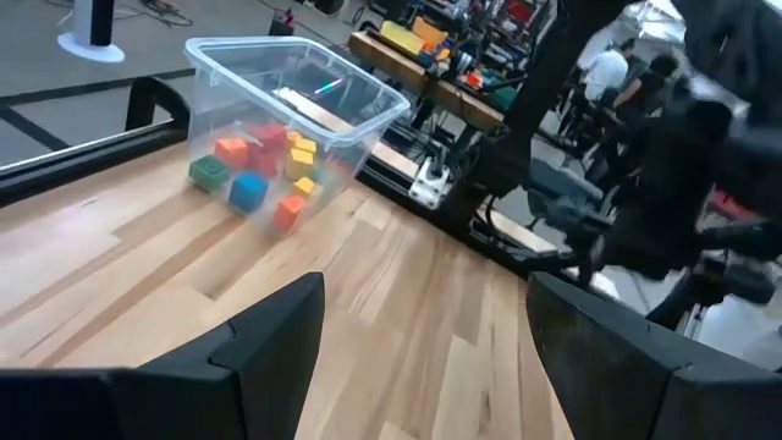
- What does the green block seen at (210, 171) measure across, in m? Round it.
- Approximately 0.04 meters
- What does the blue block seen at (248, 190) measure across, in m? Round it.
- Approximately 0.04 meters
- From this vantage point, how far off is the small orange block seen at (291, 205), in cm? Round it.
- Approximately 42 centimeters
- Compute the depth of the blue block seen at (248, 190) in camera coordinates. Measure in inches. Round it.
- Approximately 17 inches
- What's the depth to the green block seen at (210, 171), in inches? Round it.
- Approximately 17 inches
